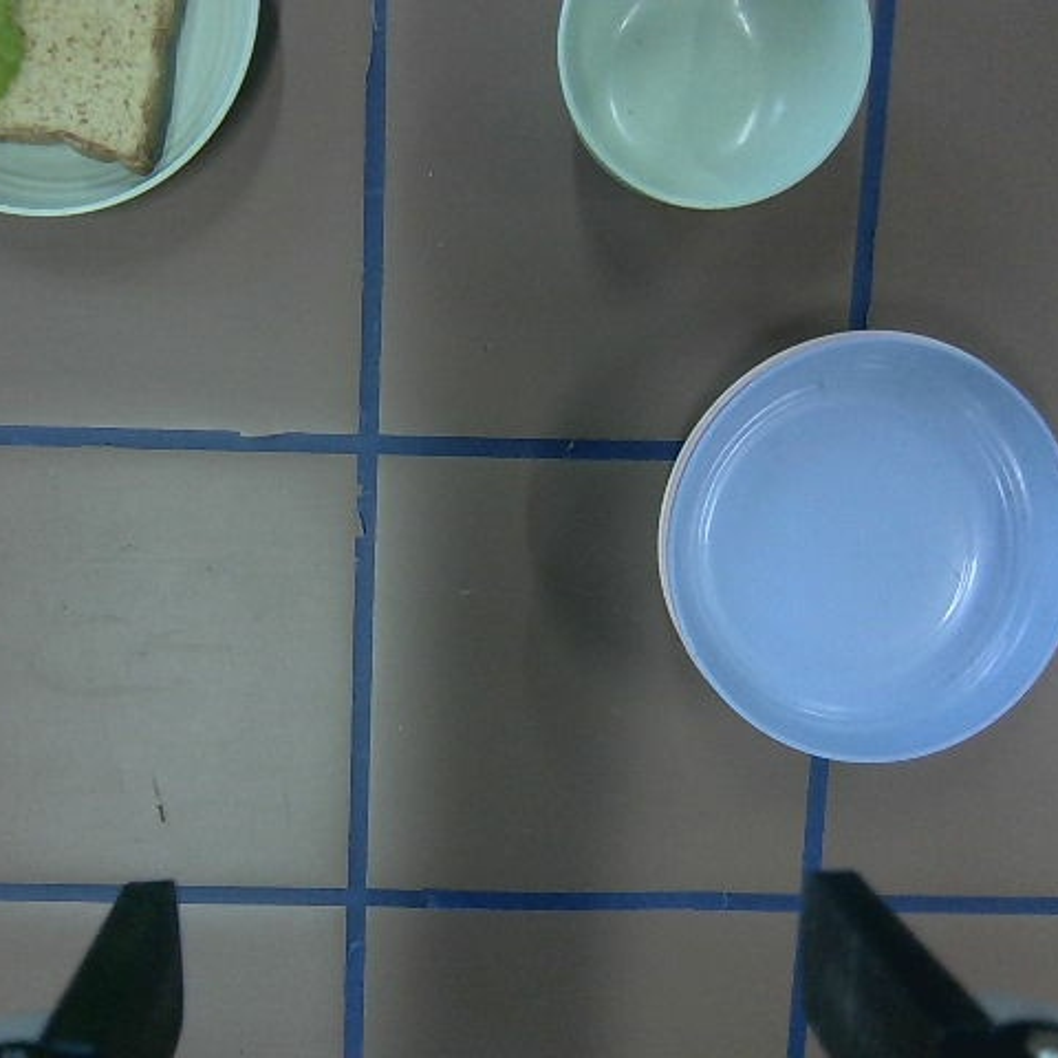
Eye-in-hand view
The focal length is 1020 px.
Input: Set the gripper width for the blue plate seen at (871,519): how wide is it?
Output: approx. 8.3 inches
